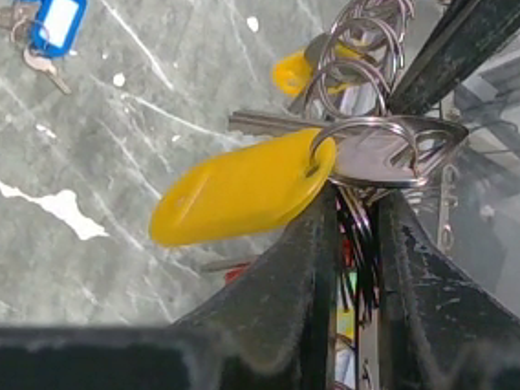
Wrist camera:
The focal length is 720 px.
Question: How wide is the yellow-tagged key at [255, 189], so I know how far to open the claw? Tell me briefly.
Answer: 16 mm

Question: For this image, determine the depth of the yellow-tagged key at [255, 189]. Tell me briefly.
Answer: I'd estimate 131 mm.

